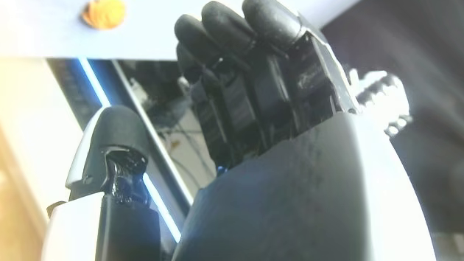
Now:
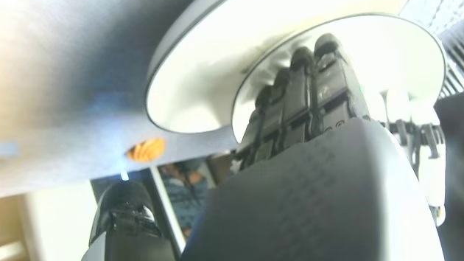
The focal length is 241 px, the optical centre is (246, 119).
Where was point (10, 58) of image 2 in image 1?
out of view
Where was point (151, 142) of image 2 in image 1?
[108, 0]
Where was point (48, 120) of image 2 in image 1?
out of view
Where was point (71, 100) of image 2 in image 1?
out of view
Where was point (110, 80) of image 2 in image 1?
out of view
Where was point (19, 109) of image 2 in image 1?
out of view
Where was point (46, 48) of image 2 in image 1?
out of view
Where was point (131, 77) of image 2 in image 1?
out of view
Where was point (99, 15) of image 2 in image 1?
out of view
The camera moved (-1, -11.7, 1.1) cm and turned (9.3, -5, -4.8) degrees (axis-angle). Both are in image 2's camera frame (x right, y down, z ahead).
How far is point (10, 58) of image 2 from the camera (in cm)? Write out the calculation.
Match in image 1: out of view, so can't triangulate
Depth by eye ≈ 10.1 cm
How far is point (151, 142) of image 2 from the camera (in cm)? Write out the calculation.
Match in image 1: (108, 0)
Lens distortion: small
Corrected for the turn = (108, 0) rotated by (-9.3, 5, 4.8) degrees = (150, 40)
Shift in y = 40 - 142 = -102 px
Pixels from centre = 40 - 119 = -79 px
Depth = (focal length · move down - pixels from centre · move ahead) / shift = (241 · (-11.7) - (-79) · 1.1) / (-102) = (-2819.7 - (-86.9)) / (-102) = -2732.8 / (-102) = 26.8 cm
